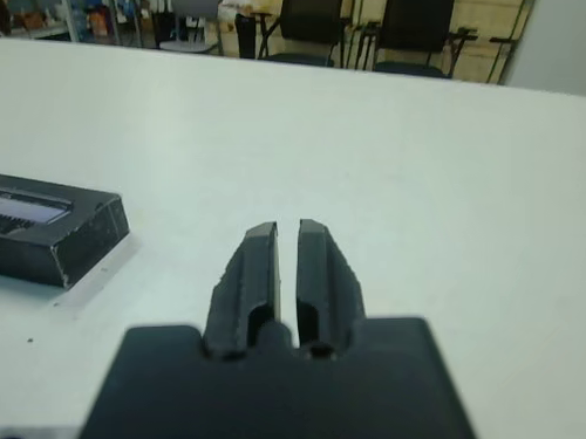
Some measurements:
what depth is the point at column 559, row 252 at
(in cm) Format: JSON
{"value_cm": 22.2}
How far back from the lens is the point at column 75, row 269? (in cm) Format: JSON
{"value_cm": 17.5}
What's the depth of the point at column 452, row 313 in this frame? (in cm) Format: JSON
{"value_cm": 17.3}
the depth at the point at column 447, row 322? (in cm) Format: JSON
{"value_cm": 16.8}
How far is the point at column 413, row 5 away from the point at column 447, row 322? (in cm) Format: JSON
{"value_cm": 287.2}
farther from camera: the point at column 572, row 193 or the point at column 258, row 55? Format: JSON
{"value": "point at column 258, row 55"}
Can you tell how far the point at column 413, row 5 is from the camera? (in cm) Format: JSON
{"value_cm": 249.1}
